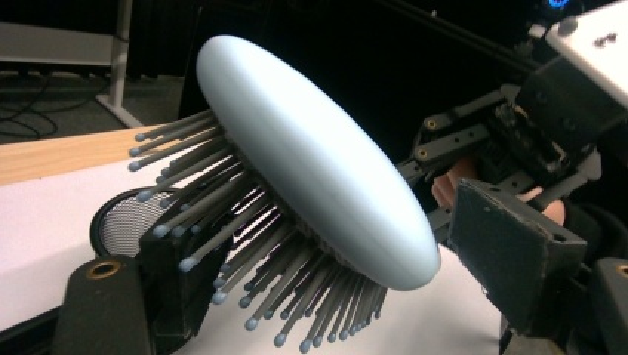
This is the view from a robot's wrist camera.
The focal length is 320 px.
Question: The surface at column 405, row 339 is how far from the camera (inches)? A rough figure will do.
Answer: 14

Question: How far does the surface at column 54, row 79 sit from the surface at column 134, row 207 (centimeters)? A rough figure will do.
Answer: 204

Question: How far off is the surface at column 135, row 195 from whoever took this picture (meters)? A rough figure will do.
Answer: 0.23

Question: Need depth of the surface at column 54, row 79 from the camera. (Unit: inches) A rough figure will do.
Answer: 68

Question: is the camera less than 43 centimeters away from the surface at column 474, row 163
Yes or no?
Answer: Yes.

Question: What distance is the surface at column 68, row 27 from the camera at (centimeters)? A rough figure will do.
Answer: 137

